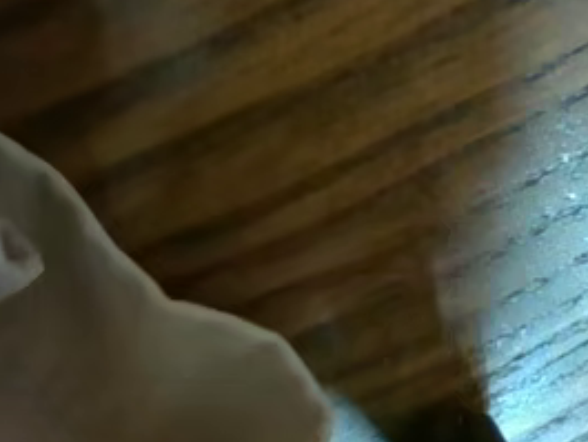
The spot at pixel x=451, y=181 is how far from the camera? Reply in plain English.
Depth: 8 cm.
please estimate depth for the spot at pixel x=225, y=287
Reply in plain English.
9 cm, roughly.
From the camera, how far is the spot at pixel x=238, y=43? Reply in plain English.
Looks like 7 cm.
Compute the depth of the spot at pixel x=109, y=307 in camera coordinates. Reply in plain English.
9 cm or so.
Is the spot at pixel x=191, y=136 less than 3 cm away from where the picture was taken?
No
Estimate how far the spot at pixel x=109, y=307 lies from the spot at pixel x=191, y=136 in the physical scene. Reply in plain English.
Just about 2 cm.
